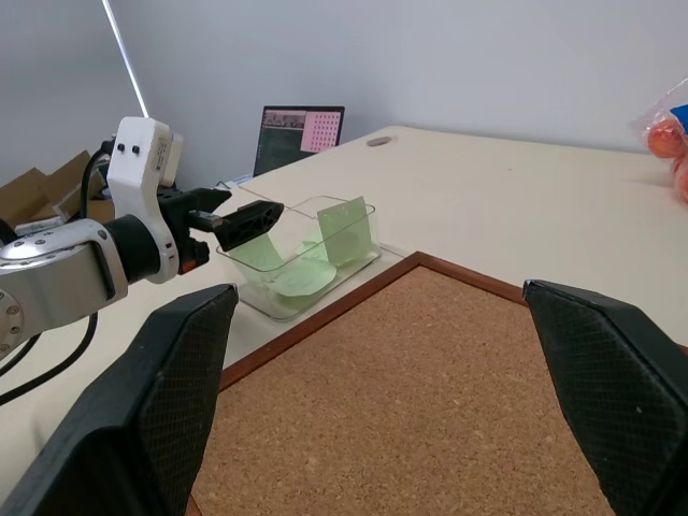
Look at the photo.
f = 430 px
Which is closer: the point at 321,431, the point at 412,137?
That would be the point at 321,431.
checking depth order, the point at 633,334 or the point at 114,200 nearer the camera?
The point at 633,334 is in front.
From where this photo was taken, how far away is the point at 264,397?
0.287 meters.
So how far is the point at 260,147 from the point at 412,137?
Approximately 0.514 meters.
How far into the scene is the point at 260,147, counting from the camera?
The depth is 1.172 meters.
Say how far the point at 114,200 is from the point at 469,428.
About 0.282 meters, straight-line.
Tell me the distance from the camera to the point at 469,428.
Roughly 0.239 meters from the viewpoint.
